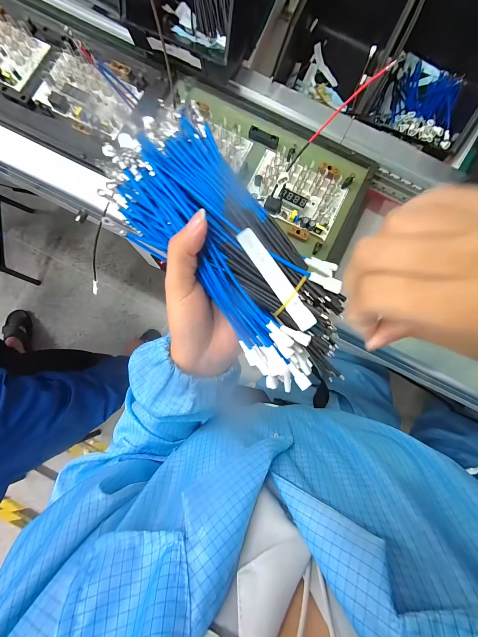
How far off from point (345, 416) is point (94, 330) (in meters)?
1.13

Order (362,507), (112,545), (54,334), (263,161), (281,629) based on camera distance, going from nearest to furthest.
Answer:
(281,629), (112,545), (362,507), (263,161), (54,334)

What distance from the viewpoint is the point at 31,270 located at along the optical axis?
112.8 cm

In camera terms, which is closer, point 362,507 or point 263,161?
point 362,507

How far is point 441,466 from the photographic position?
208 millimetres

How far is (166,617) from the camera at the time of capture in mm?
126

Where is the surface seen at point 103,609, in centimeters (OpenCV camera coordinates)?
(-7.1, 15.3, 13.6)

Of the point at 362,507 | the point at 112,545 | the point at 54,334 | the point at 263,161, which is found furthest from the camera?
the point at 54,334

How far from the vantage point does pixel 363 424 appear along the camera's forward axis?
289mm

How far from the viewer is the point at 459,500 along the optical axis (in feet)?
0.61

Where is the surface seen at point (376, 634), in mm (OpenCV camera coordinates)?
(62, 142, 117)

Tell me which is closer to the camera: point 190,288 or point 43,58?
point 190,288

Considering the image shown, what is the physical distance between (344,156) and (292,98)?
0.12 m

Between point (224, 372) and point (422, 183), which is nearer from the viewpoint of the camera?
point (224, 372)

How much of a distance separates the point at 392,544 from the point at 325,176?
0.41 m

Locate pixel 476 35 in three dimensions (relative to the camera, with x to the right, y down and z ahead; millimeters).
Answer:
(388, -464, 426)

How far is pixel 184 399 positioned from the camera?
0.697 feet

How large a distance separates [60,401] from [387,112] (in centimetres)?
82.0

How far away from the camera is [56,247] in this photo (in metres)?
1.15

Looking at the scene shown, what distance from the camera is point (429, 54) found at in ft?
1.55

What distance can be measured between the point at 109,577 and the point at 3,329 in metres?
1.29

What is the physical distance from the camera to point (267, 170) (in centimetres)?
37.9

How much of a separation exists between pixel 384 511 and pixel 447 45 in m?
0.72
